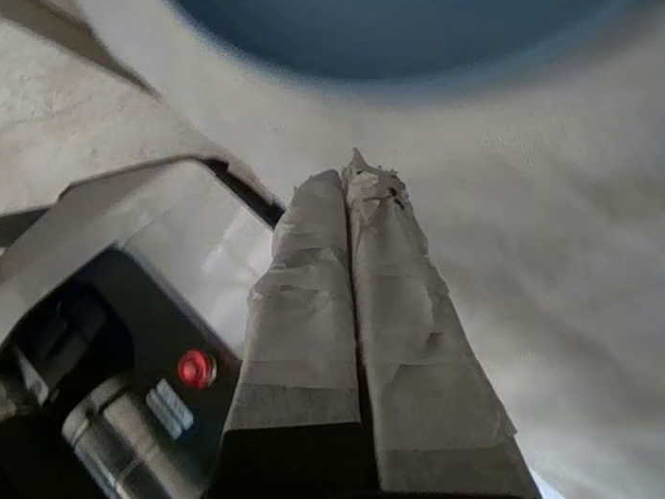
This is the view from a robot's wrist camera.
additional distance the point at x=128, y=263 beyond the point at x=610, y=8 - 0.361 m.
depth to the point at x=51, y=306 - 0.556 m.
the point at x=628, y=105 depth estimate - 0.166 m.
